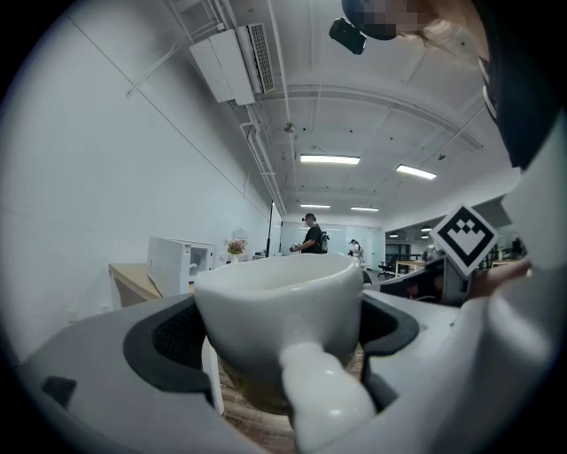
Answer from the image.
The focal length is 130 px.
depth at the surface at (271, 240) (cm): 207.4
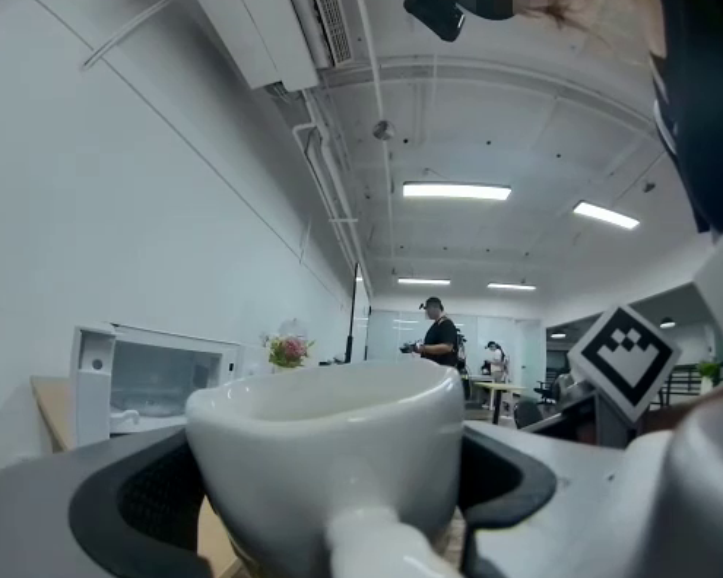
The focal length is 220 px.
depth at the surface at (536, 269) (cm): 540.2
